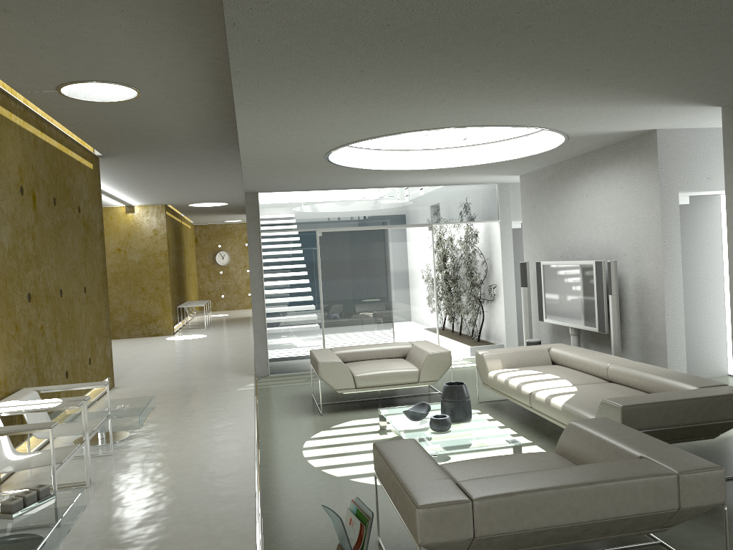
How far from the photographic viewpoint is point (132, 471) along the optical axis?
17.1ft

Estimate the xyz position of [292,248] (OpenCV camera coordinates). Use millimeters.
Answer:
(-1096, -386, 9389)

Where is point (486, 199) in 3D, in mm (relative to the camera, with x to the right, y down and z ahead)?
(1872, -1179, 9912)

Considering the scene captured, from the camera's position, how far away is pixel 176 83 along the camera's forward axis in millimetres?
5701

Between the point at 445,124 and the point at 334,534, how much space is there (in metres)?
3.26

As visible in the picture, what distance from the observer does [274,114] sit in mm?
4569

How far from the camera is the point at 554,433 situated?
5584mm

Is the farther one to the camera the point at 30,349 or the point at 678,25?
the point at 30,349

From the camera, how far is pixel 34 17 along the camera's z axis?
4083 mm

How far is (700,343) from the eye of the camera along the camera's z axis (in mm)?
6329

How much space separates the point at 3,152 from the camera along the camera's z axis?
18.2ft

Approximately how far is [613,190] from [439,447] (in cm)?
368

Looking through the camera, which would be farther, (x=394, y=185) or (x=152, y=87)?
(x=394, y=185)

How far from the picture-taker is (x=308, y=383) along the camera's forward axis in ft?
28.1

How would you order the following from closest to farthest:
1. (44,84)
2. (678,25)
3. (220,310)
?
(678,25) → (44,84) → (220,310)

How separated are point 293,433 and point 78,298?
3380 mm

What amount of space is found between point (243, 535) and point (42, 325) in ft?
11.9

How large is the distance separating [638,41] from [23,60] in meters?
4.37

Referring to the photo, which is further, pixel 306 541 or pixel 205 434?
pixel 205 434

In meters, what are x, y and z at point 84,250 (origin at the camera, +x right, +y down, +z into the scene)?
(-3.56, -0.31, 8.00)

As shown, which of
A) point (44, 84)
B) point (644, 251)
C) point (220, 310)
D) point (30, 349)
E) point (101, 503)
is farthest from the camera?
point (220, 310)

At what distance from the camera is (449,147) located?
7.76m

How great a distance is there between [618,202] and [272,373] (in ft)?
17.5
